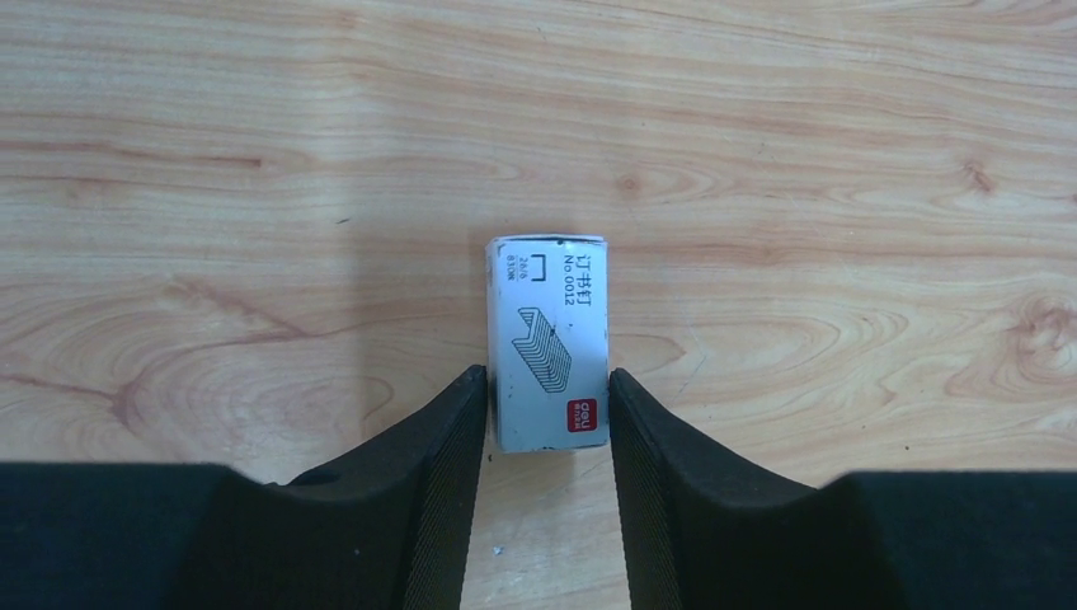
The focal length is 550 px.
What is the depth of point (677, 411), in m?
0.171
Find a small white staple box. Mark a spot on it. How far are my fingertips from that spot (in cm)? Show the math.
Where the fingertips would meet: at (545, 379), depth ≈ 14.9 cm
Small white staple box: at (550, 305), depth ≈ 13.4 cm
Ahead = object depth - fingertip depth = 13.4 - 14.9 = -1.5 cm
Right of the fingertips ≈ 0.1 cm
Down from the fingertips ≈ -2.0 cm
Total distance = sqrt(ahead^2 + right^2 + down^2) = sqrt((-1.5)^2 + 0.1^2 + (-2.0)^2) = 2.5 cm
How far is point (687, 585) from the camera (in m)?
0.063
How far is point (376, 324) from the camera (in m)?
0.145
